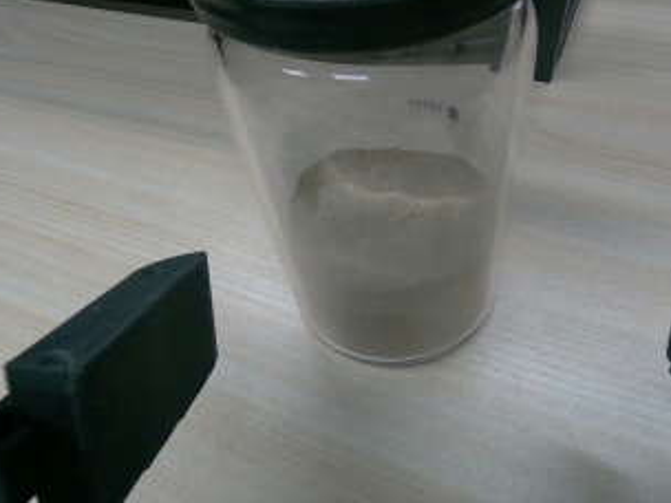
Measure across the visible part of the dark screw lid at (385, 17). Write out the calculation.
Actual size ≈ 4.5 cm
Edges: (201, 17), (491, 17)
Size in pixels = 491 − 201 = 290 px
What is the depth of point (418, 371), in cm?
13.3
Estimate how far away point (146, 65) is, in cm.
26.3
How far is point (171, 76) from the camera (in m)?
0.253
